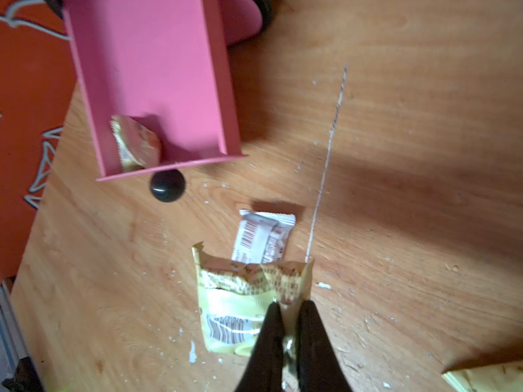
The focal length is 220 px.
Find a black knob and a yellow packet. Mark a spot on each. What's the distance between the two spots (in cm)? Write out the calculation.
Black knob: pixel (168, 181), depth ≈ 20.1 cm
Yellow packet: pixel (239, 288), depth ≈ 9.8 cm
Gap across the image ≈ 9.9 cm
Depth gap = 20.1 - 9.8 = 10.3 cm
Total distance = sqrt(gap across the image^2 + depth gap^2) = sqrt(9.9^2 + 10.3^2) = 14.3 cm
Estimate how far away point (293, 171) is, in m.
0.201
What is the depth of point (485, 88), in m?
0.145
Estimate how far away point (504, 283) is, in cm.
12.9
